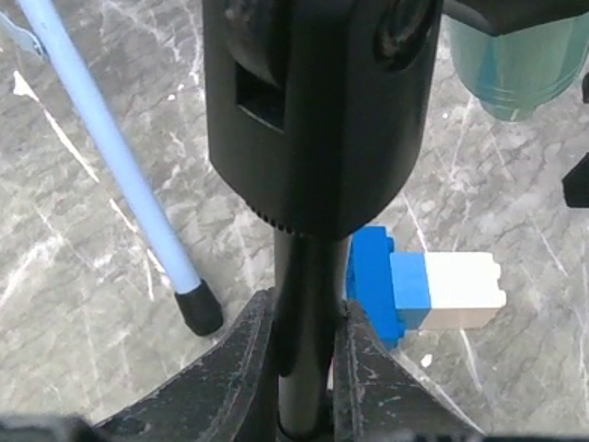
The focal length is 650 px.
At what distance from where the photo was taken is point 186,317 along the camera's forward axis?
1.094 ft

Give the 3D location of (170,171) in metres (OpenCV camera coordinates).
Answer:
(-0.073, -0.030, 0.395)

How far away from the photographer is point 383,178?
0.304 ft

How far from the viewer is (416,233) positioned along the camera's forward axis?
0.386 m

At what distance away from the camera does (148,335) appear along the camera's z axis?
0.344 metres

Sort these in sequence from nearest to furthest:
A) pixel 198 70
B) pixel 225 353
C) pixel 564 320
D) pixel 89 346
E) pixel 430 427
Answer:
pixel 430 427, pixel 225 353, pixel 89 346, pixel 564 320, pixel 198 70

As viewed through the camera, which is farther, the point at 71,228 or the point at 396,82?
the point at 71,228

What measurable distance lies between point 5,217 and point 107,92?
102 mm

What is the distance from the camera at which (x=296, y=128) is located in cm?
8.1

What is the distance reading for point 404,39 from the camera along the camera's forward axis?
7.9 centimetres

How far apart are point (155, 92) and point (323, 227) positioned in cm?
35.3

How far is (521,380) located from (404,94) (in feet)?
0.988

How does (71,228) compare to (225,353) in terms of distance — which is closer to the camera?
(225,353)

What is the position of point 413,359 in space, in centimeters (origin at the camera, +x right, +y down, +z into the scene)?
(6.5, 7.5, 34.7)

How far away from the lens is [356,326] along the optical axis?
11.9 cm

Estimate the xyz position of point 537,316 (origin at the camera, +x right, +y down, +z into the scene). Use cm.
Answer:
(14.0, 5.5, 36.5)

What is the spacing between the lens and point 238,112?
0.084 metres

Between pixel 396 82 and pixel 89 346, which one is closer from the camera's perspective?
pixel 396 82

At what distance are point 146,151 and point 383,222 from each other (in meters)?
0.149

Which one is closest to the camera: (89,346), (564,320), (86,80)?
(86,80)

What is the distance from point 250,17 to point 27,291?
1.030 ft

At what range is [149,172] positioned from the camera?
393 millimetres
